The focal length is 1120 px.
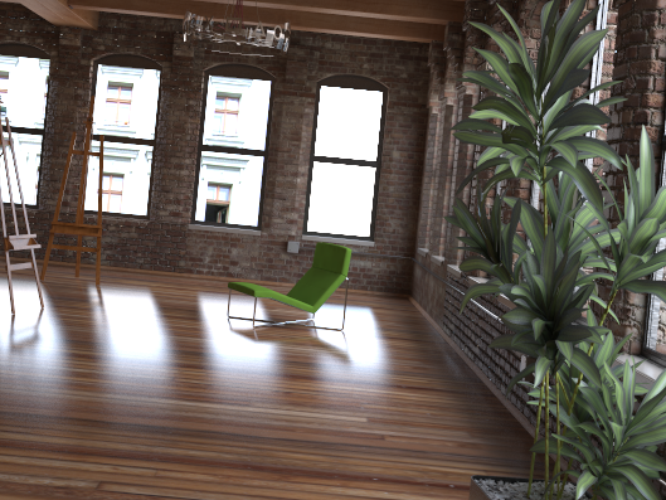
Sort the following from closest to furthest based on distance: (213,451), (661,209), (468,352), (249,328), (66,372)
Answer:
(661,209) → (213,451) → (66,372) → (468,352) → (249,328)

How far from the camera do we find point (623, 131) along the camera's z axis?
17.6 ft

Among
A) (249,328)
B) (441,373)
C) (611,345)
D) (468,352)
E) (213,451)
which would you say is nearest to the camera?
(611,345)

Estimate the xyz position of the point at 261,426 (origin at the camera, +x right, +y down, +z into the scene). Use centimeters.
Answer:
(-39, 96, 617)

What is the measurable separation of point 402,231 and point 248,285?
4.55m

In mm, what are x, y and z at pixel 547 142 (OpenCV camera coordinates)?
(741, -372, 3861)

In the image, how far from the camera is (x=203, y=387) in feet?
23.4

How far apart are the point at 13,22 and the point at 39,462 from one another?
414 inches

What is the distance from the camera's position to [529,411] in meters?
6.87

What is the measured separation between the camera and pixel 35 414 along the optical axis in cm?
590

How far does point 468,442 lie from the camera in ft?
20.6

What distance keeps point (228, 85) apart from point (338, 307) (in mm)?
3773

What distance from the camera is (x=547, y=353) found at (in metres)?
3.84

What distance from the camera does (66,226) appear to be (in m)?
12.5

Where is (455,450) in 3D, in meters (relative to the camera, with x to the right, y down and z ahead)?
(0.65, 1.07, 6.06)

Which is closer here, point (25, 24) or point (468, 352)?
point (468, 352)

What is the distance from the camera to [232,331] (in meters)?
9.80

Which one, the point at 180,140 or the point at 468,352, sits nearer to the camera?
the point at 468,352

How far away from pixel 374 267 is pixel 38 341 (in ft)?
22.9

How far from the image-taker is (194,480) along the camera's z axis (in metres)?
4.96

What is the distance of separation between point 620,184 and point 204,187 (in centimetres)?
983

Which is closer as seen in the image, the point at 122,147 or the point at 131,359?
the point at 131,359

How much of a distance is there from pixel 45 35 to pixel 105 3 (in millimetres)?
2174
